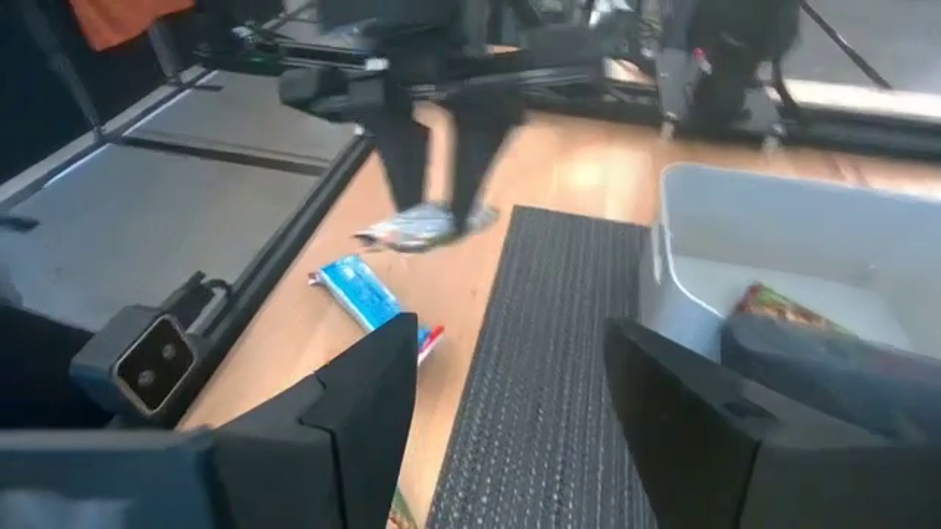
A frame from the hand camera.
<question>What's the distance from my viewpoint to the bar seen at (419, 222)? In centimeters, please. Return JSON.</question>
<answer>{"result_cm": 25.7}</answer>
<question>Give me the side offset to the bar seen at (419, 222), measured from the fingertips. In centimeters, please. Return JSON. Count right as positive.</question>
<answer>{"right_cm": -3.9}</answer>
